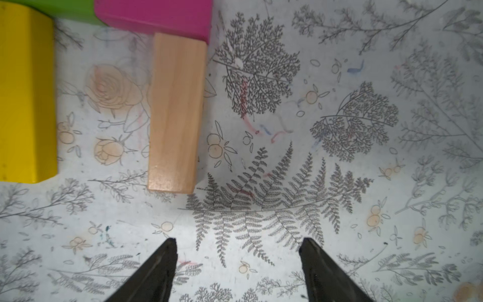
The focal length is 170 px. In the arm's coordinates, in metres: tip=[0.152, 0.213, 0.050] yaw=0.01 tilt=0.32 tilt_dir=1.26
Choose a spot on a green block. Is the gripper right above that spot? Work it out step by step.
Green block: at (76, 9)
Where the gripper would land: (234, 210)
Offset right in the image: about -0.084 m
Offset up in the image: about 0.119 m
Image right, in the arm's axes = (cos(yaw), sin(yaw)) = (cos(0.01), sin(0.01)) = (1.000, 0.010)
Image up, in the arm's axes = (-sin(yaw), cos(yaw)) = (-0.010, 1.000)
Move = offset right * image right + offset up * image up = -0.084 * (1.000, 0.010) + 0.119 * (-0.010, 1.000) = (-0.085, 0.118) m
Target = tip + move = (0.152, 0.213) + (-0.085, 0.118) = (0.067, 0.331) m
Distance to move = sqrt((-0.085)^2 + 0.118^2) = 0.145 m
Lined up (within 0.02 m)? 0.145 >= 0.02, so no
